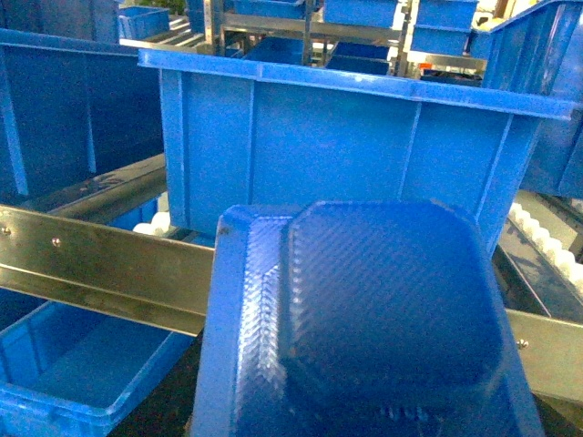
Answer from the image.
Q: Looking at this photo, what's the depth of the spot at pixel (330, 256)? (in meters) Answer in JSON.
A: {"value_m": 0.075}
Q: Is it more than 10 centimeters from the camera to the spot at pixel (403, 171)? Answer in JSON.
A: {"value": true}
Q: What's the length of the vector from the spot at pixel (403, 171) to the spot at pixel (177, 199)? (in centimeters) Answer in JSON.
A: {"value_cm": 21.7}
